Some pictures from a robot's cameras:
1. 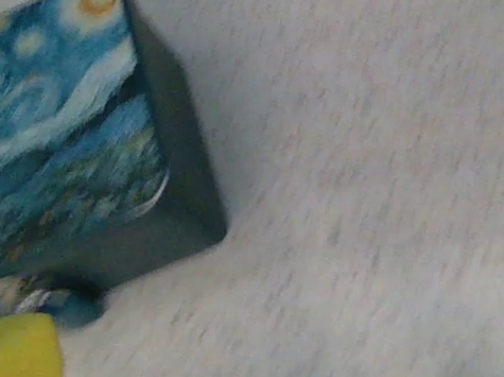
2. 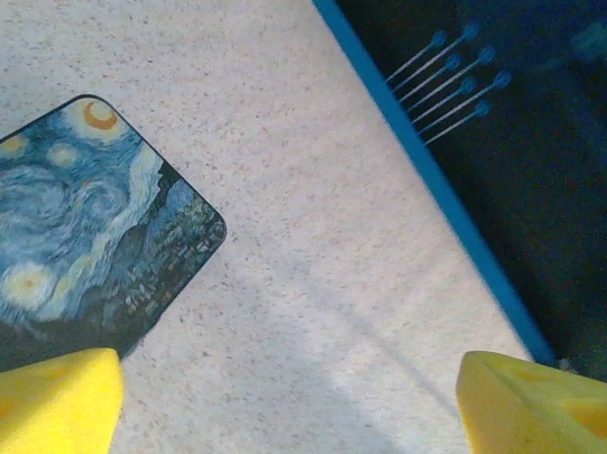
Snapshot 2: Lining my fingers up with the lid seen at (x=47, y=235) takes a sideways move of thirteen centimetres to the left.
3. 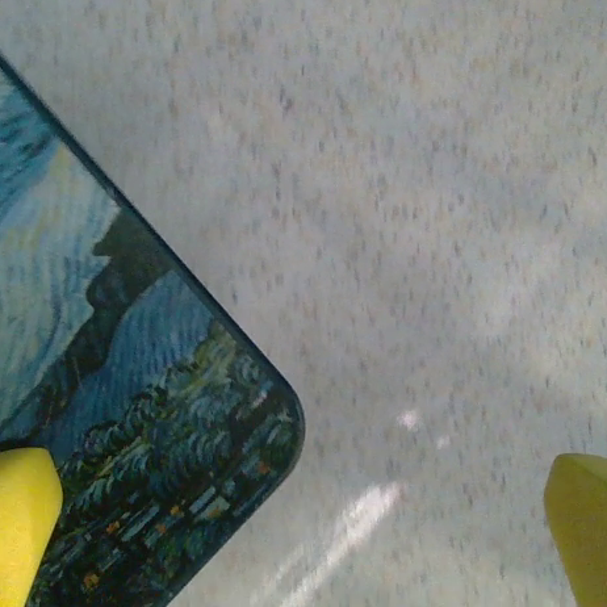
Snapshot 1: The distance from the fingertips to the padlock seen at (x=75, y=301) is twenty-one centimetres.
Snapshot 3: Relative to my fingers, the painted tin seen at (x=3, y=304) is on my left.
